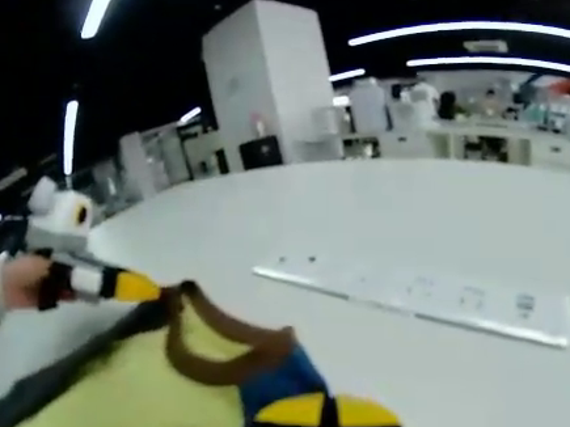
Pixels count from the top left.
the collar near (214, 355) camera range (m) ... 0.17
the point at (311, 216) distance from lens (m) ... 0.42
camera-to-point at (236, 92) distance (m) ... 2.81
